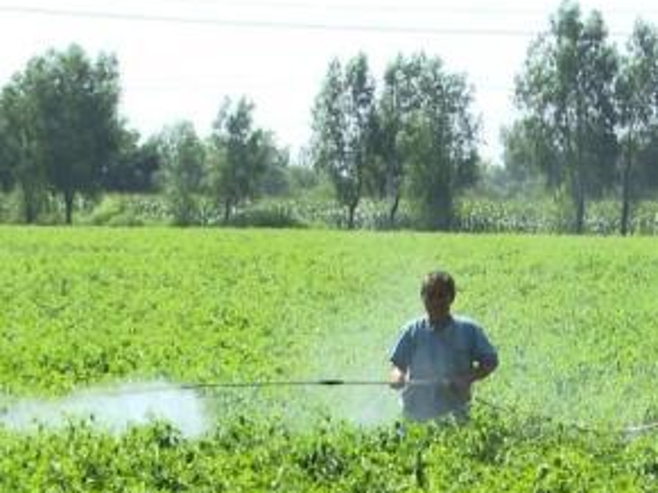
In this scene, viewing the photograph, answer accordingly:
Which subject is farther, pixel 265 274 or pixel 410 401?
pixel 265 274

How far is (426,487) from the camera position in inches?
375

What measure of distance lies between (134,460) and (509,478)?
2494mm

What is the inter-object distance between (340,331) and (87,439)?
36.2 feet

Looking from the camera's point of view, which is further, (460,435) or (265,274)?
(265,274)

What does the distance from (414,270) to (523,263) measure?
2.92 metres

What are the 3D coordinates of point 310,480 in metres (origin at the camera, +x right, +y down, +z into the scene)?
(-0.12, 1.50, 9.93)

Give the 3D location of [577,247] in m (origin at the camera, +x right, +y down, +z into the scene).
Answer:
(7.88, 0.05, 49.87)

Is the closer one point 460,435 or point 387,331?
point 460,435

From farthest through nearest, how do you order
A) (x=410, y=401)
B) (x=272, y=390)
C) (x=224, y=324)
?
1. (x=224, y=324)
2. (x=272, y=390)
3. (x=410, y=401)

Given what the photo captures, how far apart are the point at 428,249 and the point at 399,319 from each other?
27.1m

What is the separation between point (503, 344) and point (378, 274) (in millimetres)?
15345

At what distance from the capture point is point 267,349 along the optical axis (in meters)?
19.5

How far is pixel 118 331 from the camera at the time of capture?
2111cm

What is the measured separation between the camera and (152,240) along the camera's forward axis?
2134 inches

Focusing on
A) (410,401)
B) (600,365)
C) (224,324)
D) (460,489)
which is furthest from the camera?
(224,324)

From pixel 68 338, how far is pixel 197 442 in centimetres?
918

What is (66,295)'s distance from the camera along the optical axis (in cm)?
2803

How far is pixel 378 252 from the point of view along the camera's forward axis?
156ft

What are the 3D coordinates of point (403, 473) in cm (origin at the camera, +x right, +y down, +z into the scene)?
(48, 146, 996)

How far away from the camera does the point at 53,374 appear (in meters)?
16.5

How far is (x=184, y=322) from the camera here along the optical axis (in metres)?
22.8

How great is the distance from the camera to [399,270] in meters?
38.8
